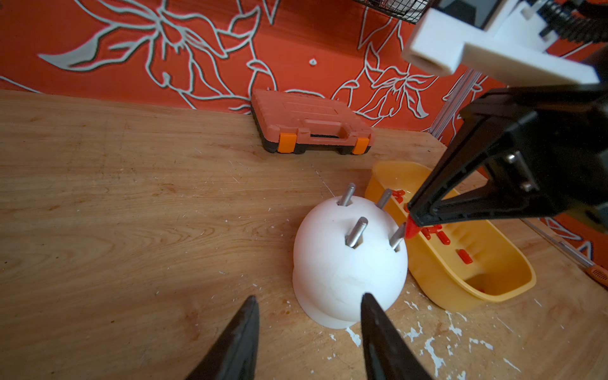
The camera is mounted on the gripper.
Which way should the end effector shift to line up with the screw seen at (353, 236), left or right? right
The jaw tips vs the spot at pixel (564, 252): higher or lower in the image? lower
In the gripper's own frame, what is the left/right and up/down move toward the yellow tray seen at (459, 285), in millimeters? right: 173, down: 119
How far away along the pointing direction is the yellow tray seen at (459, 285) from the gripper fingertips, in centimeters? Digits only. 10.5
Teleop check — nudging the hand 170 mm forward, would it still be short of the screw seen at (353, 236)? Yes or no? no
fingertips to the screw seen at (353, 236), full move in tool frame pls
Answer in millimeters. right: 37, down: 26, forward: 74
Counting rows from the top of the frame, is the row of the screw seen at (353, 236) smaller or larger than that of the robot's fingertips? smaller
